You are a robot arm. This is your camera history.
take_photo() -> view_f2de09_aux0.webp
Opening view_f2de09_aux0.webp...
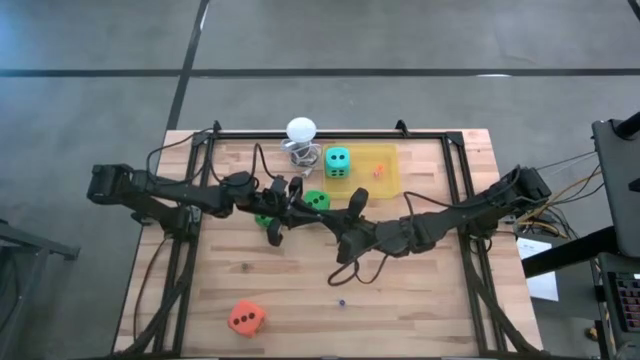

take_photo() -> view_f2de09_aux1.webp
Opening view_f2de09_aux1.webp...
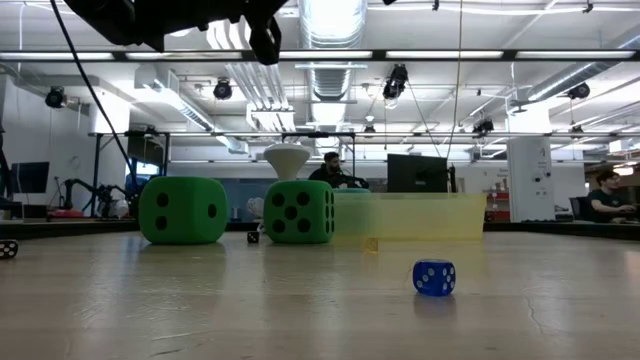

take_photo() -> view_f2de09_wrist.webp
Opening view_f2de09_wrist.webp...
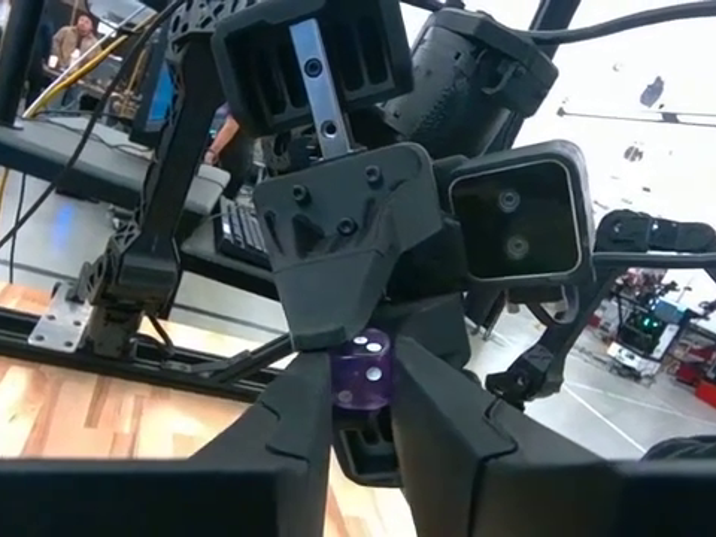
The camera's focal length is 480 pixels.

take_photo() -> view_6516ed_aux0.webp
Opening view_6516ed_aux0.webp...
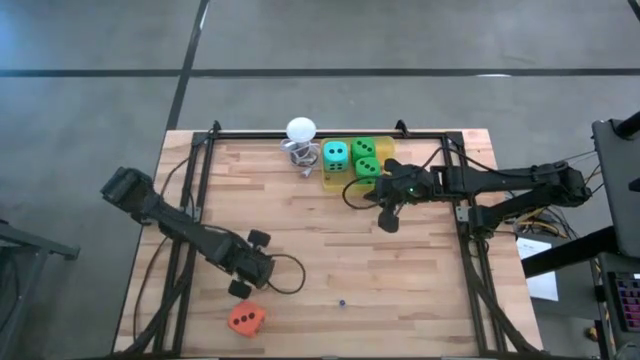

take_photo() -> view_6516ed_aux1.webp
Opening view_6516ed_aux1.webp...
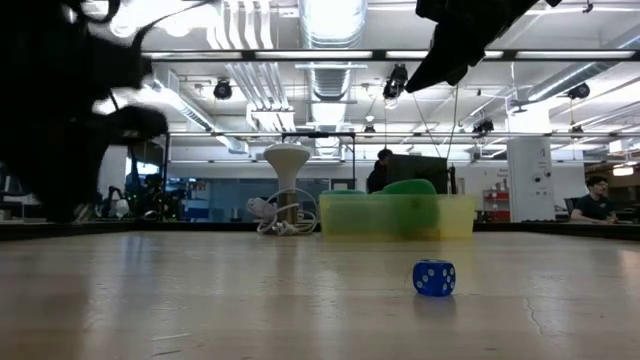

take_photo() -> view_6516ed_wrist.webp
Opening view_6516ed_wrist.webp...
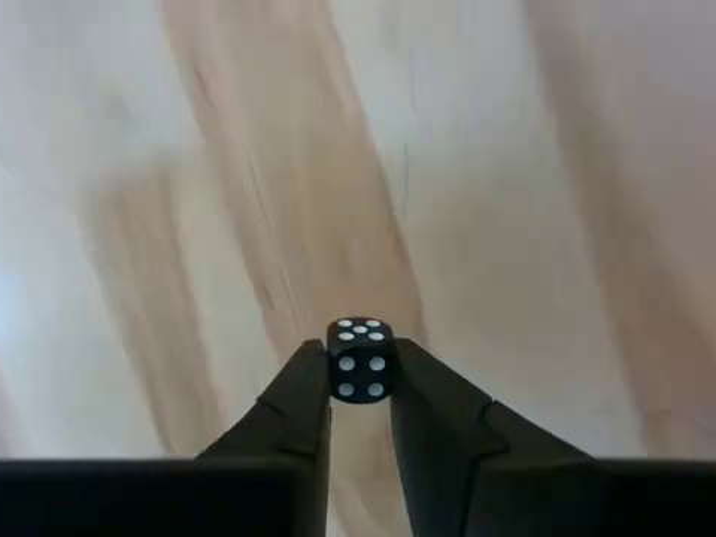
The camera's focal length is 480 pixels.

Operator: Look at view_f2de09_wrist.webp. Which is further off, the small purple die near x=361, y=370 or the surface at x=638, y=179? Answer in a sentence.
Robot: The surface at x=638, y=179, it's more distant.
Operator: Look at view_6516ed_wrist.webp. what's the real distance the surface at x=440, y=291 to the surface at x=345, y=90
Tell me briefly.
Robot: 0.057 meters or so.
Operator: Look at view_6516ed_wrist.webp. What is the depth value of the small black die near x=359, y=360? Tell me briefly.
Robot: 0.094 meters.
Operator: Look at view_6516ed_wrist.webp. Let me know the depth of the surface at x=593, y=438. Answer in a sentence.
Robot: The surface at x=593, y=438 sits about 0.129 meters away.
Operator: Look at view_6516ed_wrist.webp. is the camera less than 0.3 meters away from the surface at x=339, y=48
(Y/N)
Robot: Y.
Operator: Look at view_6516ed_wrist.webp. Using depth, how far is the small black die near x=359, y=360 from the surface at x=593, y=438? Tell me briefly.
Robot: Best guess: 0.075 meters.
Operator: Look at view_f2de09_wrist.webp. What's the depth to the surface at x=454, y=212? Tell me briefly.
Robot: Around 0.187 meters.
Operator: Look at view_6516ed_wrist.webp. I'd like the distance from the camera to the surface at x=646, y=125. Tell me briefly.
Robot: Around 0.120 meters.
